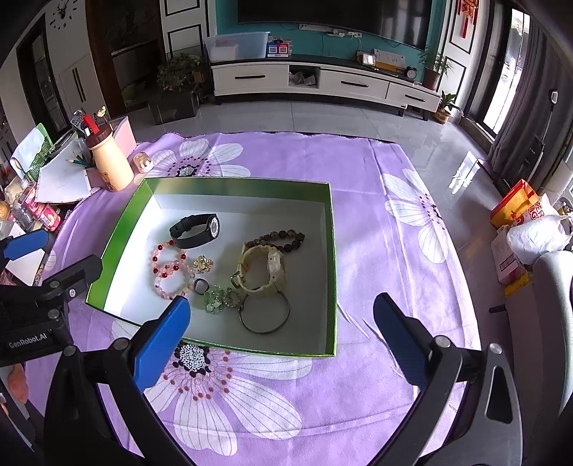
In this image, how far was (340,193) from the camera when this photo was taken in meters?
0.38

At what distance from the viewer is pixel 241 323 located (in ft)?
0.80

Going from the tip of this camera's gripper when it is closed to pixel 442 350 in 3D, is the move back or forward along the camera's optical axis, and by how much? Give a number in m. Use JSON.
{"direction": "back", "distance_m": 0.074}

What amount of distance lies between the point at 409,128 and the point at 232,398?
6.942 feet

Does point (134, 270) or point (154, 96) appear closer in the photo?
point (134, 270)

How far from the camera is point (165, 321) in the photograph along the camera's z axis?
8.0cm

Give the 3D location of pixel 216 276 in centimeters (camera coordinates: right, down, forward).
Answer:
(-8.8, 5.8, 27.9)

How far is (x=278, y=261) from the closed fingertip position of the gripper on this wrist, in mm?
119

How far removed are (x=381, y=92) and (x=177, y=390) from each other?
7.010 feet

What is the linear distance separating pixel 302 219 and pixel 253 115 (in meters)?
1.47

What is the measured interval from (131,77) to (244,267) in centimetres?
355.3

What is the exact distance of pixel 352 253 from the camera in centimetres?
30.5

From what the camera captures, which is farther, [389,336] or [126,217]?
[126,217]

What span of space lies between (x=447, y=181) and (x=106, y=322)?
176.1cm

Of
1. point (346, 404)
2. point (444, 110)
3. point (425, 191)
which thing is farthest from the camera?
point (444, 110)

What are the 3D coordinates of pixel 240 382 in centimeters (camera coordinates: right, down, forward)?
(-4.8, 16.9, 20.5)

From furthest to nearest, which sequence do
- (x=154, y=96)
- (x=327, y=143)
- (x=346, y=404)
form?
(x=154, y=96), (x=327, y=143), (x=346, y=404)

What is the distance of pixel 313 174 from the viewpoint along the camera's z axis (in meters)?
0.41

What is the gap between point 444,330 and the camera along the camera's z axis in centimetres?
22.9

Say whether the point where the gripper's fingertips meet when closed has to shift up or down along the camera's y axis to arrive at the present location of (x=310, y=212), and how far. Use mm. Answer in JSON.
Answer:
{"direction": "up", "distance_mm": 68}

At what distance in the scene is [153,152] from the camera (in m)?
0.45

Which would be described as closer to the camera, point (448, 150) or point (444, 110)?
point (448, 150)

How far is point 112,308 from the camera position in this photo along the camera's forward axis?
22.0cm

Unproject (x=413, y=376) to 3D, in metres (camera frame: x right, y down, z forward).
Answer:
(0.050, 0.054, 0.059)

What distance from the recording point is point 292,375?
21.2 cm

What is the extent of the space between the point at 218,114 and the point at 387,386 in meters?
1.84

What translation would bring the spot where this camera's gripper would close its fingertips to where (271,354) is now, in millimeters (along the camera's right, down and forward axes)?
(-10, 63, 32)
